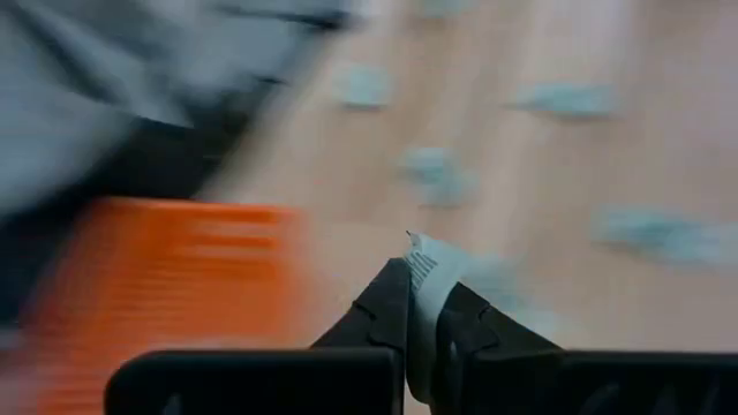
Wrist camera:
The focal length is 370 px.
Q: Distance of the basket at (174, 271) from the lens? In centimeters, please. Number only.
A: 23.9
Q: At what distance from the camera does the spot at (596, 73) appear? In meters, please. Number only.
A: 0.292
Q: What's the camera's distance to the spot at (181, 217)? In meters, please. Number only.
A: 0.223
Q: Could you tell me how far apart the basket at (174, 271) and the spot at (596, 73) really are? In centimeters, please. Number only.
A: 34.2
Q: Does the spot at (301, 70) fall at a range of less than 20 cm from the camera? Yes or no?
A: no
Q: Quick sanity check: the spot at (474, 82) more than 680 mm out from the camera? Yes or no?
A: no
